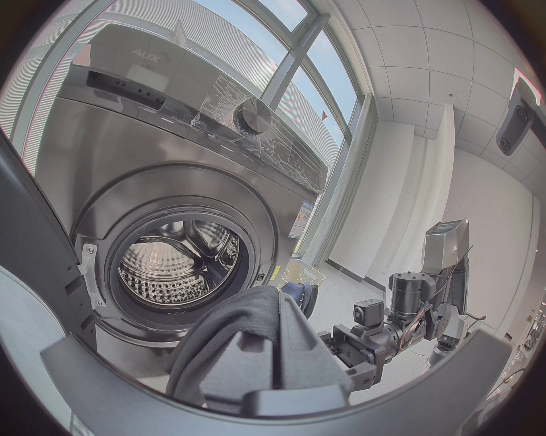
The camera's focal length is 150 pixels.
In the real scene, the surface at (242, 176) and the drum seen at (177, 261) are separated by 47.9 centimeters, point to point.
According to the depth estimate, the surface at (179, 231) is 47.1 centimeters from the camera.
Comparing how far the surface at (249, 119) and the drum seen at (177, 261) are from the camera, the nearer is the surface at (249, 119).
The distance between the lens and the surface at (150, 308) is 25.7 centimeters.
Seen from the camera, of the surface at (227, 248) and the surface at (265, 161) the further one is the surface at (227, 248).
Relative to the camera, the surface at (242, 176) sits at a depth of 24.8 centimeters.
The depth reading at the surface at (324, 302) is 119.9 centimeters.
